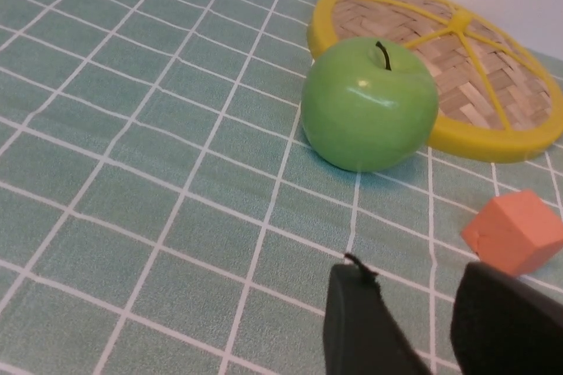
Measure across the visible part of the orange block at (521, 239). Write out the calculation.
Physical span ≈ 4.5 cm
Edges: (487, 203), (543, 263)
Apparent span = √((543 - 487)² + (263 - 203)²) = 82 px
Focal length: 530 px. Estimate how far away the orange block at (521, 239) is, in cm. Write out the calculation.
Distance from the camera = focal length · physical span / apparent span = 530 · 4.5 / 82 = 29.1 cm
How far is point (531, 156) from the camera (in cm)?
39.0
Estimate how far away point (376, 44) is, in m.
0.306
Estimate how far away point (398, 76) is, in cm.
29.4
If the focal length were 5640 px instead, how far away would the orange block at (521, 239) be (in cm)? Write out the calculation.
Distance from the camera = focal length · physical span / apparent span = 5640 · 4.5 / 82 = 309.5 cm
